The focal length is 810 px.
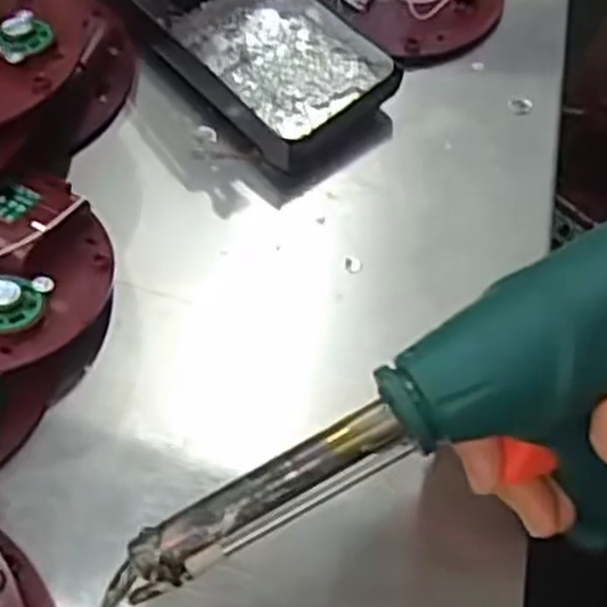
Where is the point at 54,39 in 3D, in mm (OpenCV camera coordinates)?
(-109, -115, 341)

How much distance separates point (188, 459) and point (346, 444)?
36.7 centimetres

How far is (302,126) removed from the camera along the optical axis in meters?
0.38

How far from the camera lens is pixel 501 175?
391 millimetres

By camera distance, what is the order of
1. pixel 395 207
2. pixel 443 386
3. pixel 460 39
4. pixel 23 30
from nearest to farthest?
1. pixel 443 386
2. pixel 23 30
3. pixel 395 207
4. pixel 460 39

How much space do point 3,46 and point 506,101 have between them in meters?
0.24

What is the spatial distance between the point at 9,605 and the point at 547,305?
0.19 meters

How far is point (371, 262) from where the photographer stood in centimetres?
36.3

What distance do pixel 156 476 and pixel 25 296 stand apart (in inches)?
11.88

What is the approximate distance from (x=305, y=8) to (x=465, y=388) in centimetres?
25.9

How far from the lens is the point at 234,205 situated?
19.57 inches

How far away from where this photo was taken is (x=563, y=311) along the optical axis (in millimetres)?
224

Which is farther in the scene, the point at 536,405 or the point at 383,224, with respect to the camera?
the point at 383,224

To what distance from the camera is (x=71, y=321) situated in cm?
30.5

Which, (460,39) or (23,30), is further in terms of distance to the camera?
(460,39)

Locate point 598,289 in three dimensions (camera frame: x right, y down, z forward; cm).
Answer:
(7.8, -0.4, 22.6)

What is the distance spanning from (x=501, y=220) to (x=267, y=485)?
20.1 centimetres

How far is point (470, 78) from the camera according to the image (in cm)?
42.0

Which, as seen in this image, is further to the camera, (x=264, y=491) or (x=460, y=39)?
(x=460, y=39)

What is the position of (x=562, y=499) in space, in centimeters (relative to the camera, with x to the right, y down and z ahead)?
(8.8, 6.7, 29.4)

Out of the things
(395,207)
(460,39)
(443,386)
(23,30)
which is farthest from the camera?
(460,39)

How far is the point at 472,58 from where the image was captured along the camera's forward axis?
424mm

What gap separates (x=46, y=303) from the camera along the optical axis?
30.4 cm
